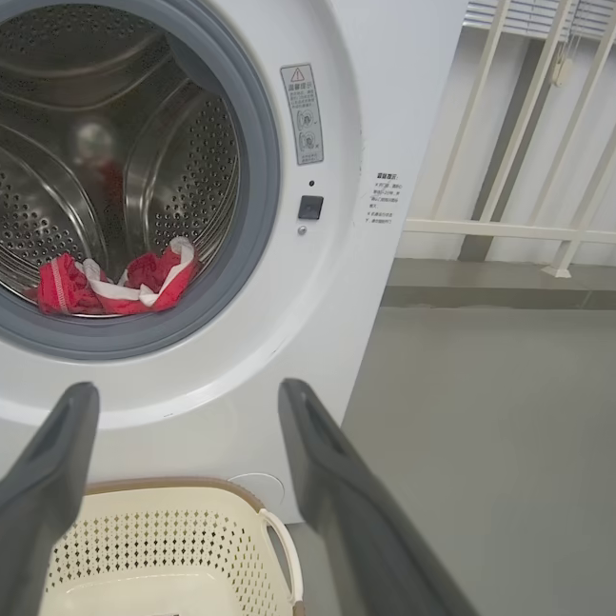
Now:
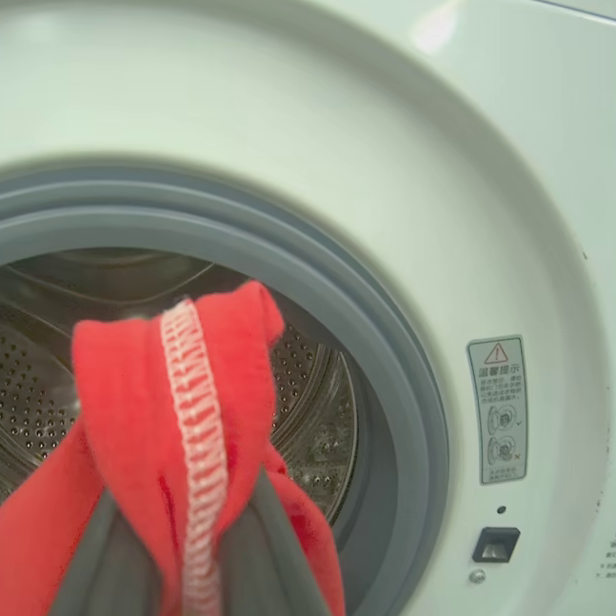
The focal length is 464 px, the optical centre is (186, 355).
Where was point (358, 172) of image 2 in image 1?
out of view
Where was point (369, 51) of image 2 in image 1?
out of view
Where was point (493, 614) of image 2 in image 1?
[315, 257]
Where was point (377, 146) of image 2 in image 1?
out of view
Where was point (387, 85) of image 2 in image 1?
out of view
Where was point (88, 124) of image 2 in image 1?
out of view
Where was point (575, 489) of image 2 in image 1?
[351, 166]
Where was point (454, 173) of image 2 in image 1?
out of view
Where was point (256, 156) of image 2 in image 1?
out of view
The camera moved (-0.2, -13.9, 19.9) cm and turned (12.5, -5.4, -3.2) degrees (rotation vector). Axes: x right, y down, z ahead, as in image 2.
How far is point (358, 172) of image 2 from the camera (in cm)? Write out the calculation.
Match in image 1: out of view, so can't triangulate
Depth by eye ≈ 17.9 cm
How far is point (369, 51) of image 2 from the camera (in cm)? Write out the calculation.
Match in image 1: out of view, so can't triangulate
Depth by eye ≈ 16.0 cm
